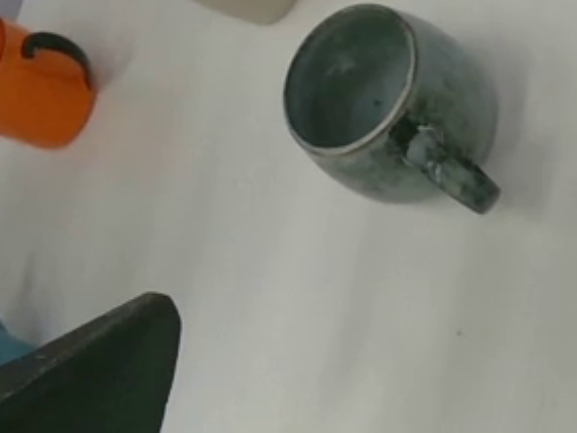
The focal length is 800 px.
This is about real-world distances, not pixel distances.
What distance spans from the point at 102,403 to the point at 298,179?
1.291 feet

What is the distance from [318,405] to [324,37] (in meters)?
0.204

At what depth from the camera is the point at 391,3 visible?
0.496 meters

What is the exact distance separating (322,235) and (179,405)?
147 millimetres

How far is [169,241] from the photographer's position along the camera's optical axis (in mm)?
574

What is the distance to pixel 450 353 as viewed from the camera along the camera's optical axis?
0.407m

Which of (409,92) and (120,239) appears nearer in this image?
(409,92)

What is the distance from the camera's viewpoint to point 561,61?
16.01 inches

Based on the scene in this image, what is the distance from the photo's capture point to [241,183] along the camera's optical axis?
541 millimetres

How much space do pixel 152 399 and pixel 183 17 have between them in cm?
52.9

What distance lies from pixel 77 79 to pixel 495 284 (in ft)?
1.323

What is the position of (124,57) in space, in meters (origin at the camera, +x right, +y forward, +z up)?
(-0.130, 0.670, 0.129)

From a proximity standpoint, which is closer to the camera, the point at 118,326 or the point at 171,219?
the point at 118,326

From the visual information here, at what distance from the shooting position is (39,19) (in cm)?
77.6

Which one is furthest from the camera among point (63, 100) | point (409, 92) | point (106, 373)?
point (63, 100)

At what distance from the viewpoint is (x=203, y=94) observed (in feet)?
1.945

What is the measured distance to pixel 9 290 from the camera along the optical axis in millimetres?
686

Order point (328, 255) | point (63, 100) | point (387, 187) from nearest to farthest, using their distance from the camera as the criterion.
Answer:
point (387, 187)
point (328, 255)
point (63, 100)

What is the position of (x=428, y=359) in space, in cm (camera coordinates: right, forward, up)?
(7.4, 41.5, -7.5)

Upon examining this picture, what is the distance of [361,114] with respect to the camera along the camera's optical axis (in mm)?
423

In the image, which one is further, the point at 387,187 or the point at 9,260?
the point at 9,260

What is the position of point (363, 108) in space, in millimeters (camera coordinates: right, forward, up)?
(41, 425, 58)

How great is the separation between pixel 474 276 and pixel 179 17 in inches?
13.63
